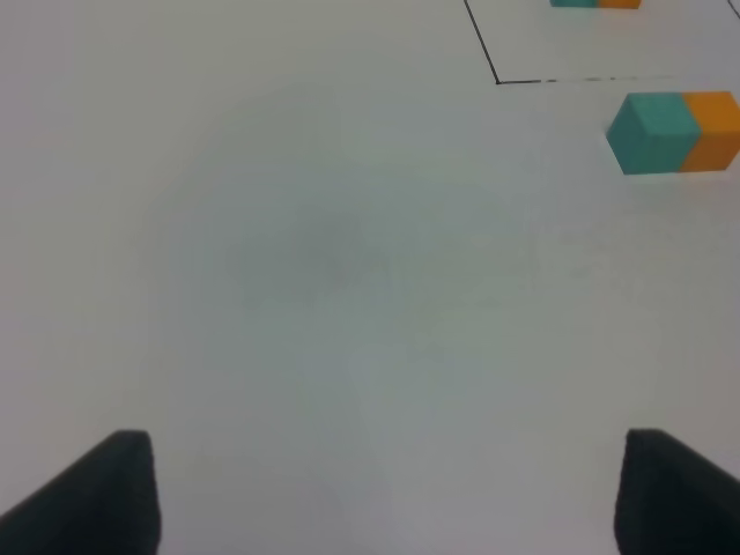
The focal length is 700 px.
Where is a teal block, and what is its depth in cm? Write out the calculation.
Location: (650, 132)
Endpoints: (652, 92), (656, 172)
Size in the image = sqrt((656 - 652)**2 + (172 - 92)**2) = 80 px
Real size ~ 5.5 cm
Depth = focal length * real size / size in the image = 700 * 5.5 / 80 = 48.1 cm
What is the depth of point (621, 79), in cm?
55.9
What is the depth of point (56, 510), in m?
0.089
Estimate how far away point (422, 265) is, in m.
0.430
